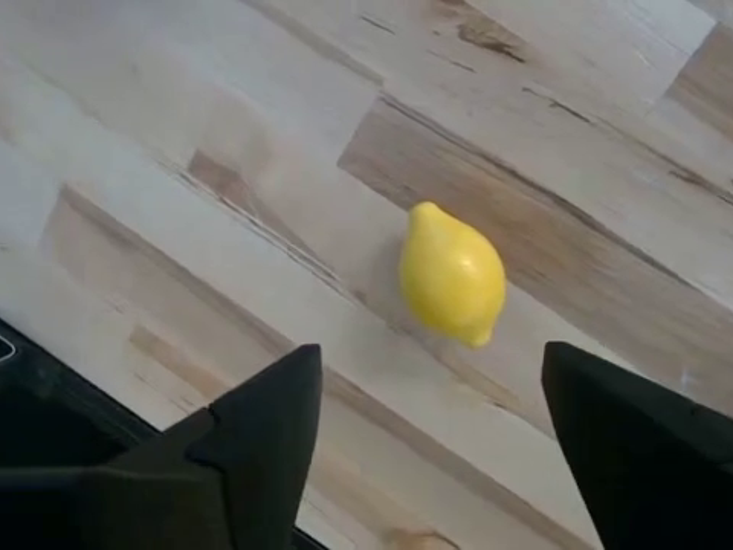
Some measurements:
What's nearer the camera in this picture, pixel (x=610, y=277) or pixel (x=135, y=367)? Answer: pixel (x=610, y=277)
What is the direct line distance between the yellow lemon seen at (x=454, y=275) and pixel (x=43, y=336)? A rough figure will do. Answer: 0.24 meters
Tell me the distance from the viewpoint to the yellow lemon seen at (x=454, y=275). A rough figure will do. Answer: 0.20 meters
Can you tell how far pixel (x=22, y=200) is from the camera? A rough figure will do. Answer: 0.28 meters
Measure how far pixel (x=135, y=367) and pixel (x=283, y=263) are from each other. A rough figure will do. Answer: 0.11 meters
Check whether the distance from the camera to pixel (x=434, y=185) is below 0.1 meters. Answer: no
